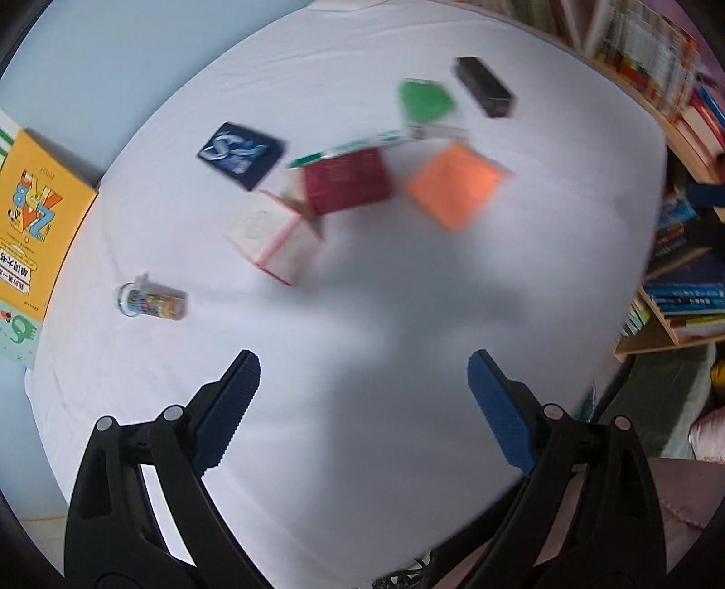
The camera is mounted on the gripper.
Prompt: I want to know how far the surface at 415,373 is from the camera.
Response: 172 millimeters.

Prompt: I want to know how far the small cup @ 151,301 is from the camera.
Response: 195 millimeters.

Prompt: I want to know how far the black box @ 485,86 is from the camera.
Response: 190 millimeters.

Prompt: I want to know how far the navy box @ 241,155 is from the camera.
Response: 221 millimeters.

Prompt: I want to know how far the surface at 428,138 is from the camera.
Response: 213 millimeters.

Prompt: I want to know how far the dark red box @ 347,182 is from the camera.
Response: 184 millimeters.

